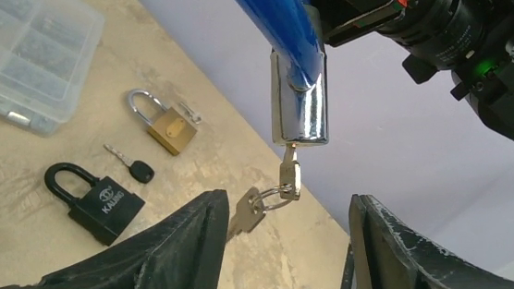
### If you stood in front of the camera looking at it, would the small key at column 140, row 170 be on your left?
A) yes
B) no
B)

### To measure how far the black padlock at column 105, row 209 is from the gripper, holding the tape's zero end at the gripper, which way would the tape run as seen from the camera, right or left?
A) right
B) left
B)

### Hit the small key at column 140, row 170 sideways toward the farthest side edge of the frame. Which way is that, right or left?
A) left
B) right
B)

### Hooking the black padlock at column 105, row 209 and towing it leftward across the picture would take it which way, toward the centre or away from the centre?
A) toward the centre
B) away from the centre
B)

